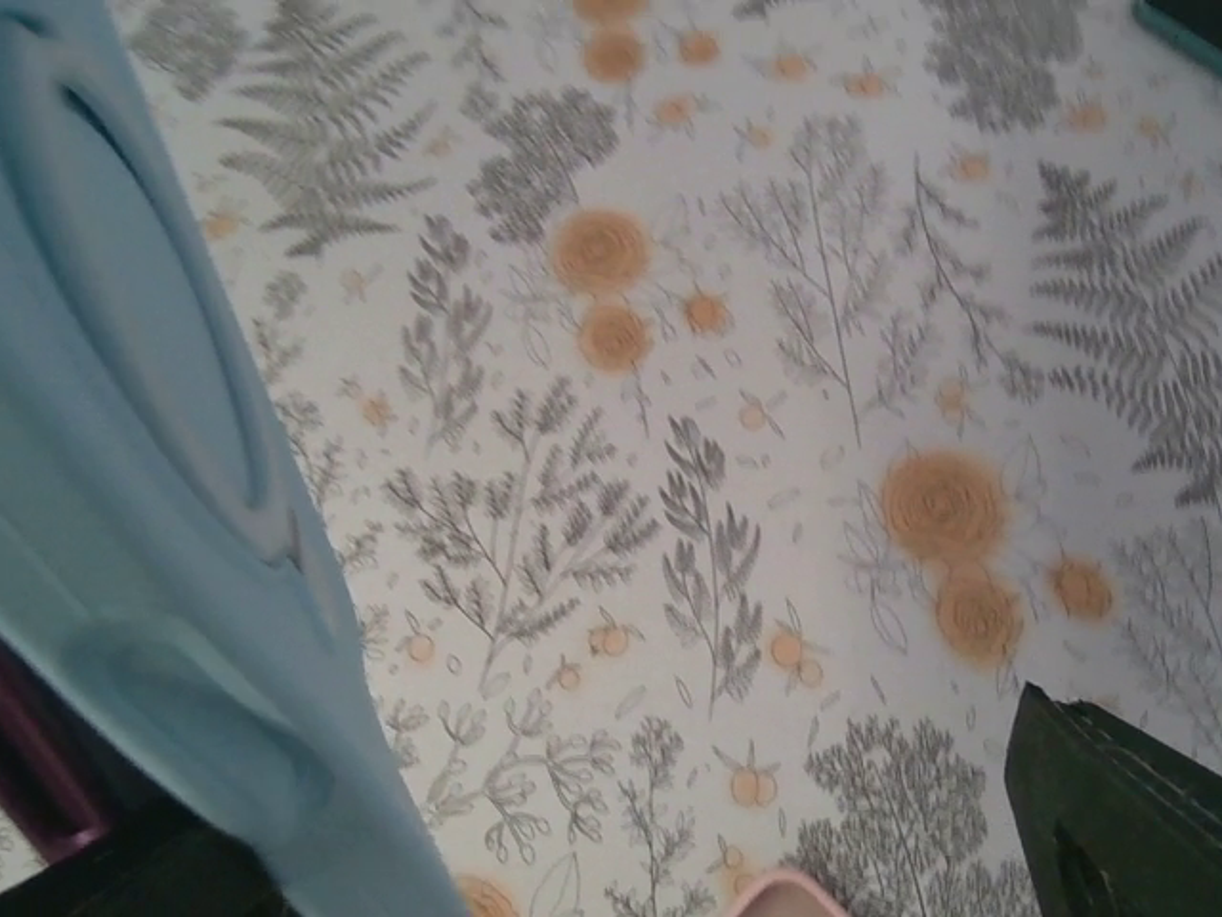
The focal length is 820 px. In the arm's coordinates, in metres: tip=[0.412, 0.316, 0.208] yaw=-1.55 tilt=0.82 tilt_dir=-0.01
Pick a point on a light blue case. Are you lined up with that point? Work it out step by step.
Light blue case: pixel (86, 486)
Going straight down, the gripper lands at: (693, 777)
Offset right in the image ≈ -0.043 m
Offset up in the image ≈ 0.015 m
Image right, in the arm's axes = (cos(yaw), sin(yaw)) = (cos(-1.55), sin(-1.55)) = (0.021, -1.000)
Image up, in the arm's axes = (-sin(yaw), cos(yaw)) = (1.000, 0.021)
Move = offset right · image right + offset up · image up = -0.043 · (0.021, -1.000) + 0.015 · (1.000, 0.021) = (0.014, 0.043) m
New position = tip + move = (0.412, 0.316) + (0.014, 0.043) = (0.426, 0.359) m
Length of the move = √(0.014² + 0.043²) = 0.045 m
Lined up (within 0.02 m)? 0.045 ≥ 0.02, so no
